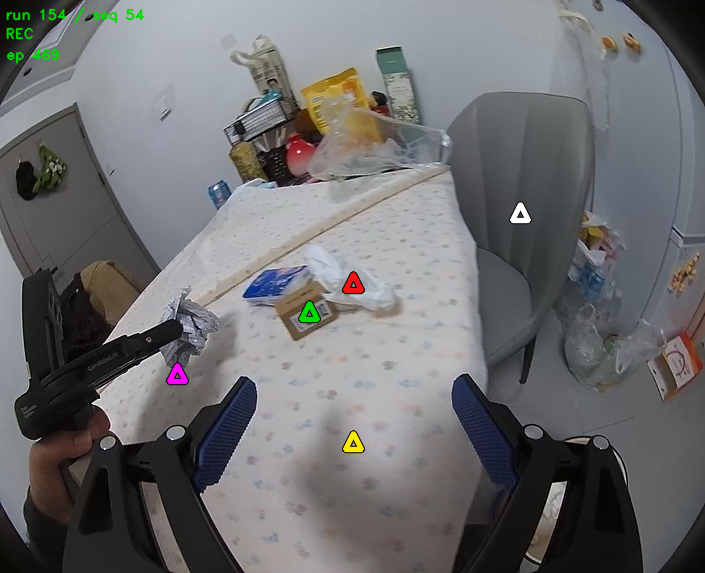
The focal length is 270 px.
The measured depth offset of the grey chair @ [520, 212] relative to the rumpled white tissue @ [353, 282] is 31.8 centimeters.
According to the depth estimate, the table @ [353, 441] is 15.7 centimeters from the camera.
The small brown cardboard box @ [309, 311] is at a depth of 23.3 centimeters.
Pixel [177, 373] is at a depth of 26.2 centimeters.
